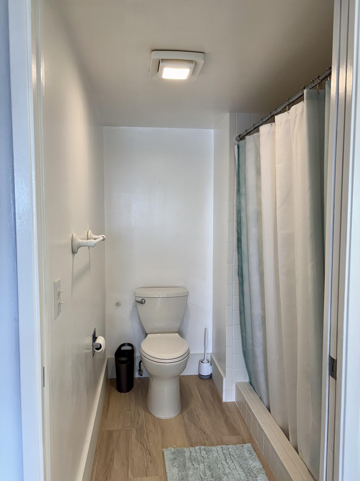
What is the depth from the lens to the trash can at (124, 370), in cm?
292.0
